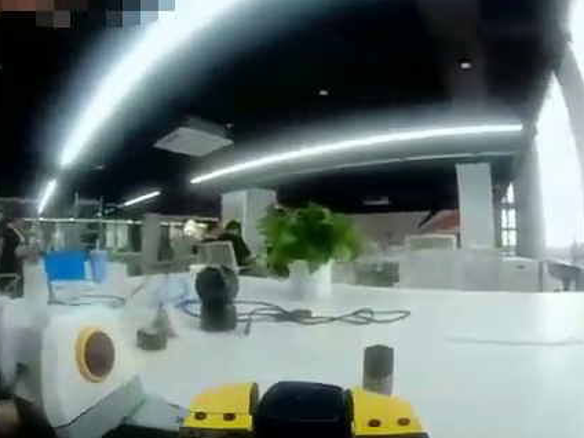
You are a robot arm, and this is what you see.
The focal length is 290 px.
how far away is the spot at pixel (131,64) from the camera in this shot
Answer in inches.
89.3 inches.
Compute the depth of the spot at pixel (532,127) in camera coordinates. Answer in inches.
117.0 inches.
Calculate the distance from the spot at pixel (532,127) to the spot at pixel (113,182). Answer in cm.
699.6 centimeters.
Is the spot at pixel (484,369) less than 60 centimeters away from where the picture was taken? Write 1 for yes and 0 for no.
1
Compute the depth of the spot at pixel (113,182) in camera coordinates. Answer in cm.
478.0 centimeters.
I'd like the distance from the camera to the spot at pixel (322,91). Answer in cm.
307.3 centimeters.
